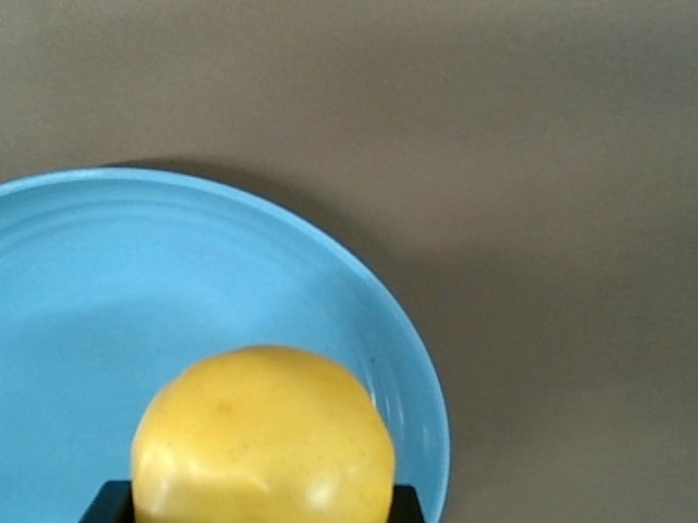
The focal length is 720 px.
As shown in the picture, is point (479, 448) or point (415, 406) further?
point (479, 448)

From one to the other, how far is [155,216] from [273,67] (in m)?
0.056

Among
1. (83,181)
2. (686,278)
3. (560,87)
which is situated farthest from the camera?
(686,278)

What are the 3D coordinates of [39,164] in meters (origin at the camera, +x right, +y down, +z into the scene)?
(-0.094, -0.029, 0.210)

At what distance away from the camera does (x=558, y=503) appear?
0.876ft

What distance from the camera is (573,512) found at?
26.9cm

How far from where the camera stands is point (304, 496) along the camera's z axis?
0.415 feet

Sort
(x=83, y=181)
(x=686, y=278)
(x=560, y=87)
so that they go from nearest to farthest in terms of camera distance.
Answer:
(x=83, y=181)
(x=560, y=87)
(x=686, y=278)

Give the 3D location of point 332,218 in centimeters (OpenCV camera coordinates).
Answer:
(-0.5, -1.4, 22.4)

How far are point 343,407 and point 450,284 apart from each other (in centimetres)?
10.4

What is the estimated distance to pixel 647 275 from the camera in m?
0.239

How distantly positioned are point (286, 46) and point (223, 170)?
41 millimetres

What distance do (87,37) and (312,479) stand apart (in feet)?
0.471

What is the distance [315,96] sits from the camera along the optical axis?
0.211 m

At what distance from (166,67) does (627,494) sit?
221mm

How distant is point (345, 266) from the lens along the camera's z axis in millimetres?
211

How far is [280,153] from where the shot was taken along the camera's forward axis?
0.215 metres

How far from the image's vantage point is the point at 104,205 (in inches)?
8.15

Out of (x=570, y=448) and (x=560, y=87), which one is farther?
(x=570, y=448)

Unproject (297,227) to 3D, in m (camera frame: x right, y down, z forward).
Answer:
(-0.015, -0.010, 0.199)

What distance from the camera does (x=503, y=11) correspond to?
20.8 cm

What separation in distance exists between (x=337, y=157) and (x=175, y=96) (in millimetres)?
51

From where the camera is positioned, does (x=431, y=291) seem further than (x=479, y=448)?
No
